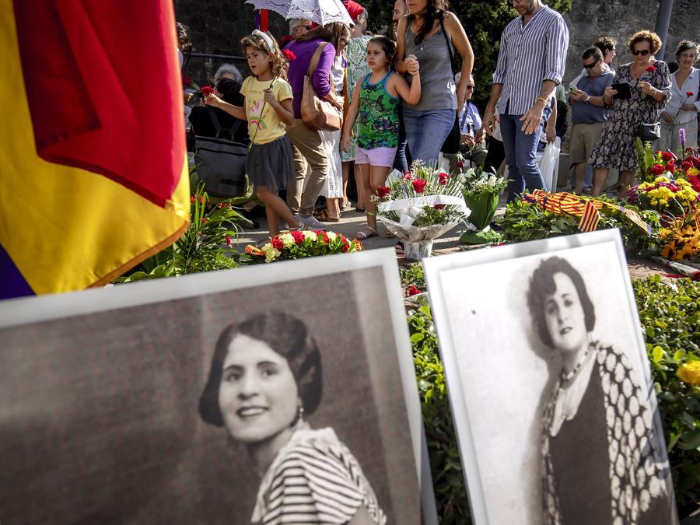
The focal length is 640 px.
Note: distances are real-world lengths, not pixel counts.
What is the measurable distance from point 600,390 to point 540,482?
297mm

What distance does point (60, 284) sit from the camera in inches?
63.1

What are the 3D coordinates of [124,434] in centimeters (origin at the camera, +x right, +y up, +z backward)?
(-36, -27, -104)

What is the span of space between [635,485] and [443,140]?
11.6ft

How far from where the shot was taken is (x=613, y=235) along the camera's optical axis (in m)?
1.74

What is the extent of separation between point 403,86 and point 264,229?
73.7 inches

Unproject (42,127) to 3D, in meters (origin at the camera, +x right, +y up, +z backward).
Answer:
(-0.76, 0.33, -1.62)

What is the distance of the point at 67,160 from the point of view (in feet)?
5.37

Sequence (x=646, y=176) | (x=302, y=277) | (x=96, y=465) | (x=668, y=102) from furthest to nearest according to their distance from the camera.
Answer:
(x=668, y=102) > (x=646, y=176) > (x=302, y=277) > (x=96, y=465)

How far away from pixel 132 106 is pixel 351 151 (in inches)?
179

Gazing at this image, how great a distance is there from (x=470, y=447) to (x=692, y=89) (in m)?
7.05

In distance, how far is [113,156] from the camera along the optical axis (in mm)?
1629

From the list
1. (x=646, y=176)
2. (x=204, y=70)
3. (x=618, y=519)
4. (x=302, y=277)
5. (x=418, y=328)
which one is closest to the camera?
(x=302, y=277)

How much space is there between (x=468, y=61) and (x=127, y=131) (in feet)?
11.3

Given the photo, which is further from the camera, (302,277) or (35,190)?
(35,190)

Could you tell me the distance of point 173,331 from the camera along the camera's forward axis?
110cm

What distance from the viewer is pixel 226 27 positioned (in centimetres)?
981

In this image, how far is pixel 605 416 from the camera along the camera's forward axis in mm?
1570

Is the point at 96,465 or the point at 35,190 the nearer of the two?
the point at 96,465

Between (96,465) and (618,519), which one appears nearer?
(96,465)

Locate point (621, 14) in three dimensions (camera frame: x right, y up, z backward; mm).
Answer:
(4682, 4286, -10931)

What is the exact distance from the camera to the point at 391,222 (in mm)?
4043

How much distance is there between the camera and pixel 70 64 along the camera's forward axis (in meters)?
1.63
